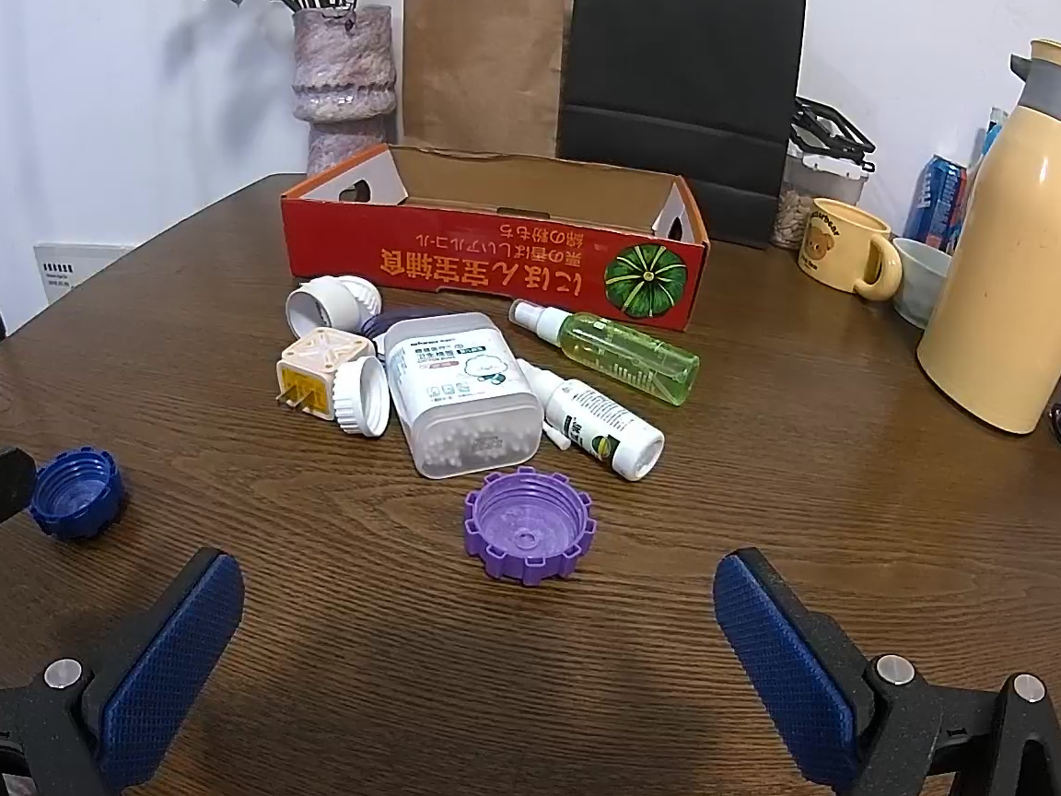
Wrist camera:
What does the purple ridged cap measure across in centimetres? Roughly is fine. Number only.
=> 5
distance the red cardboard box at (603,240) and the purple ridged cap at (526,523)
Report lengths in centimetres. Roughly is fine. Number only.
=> 22
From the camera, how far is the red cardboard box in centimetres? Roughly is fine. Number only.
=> 37
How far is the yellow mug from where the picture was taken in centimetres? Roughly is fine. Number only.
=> 48
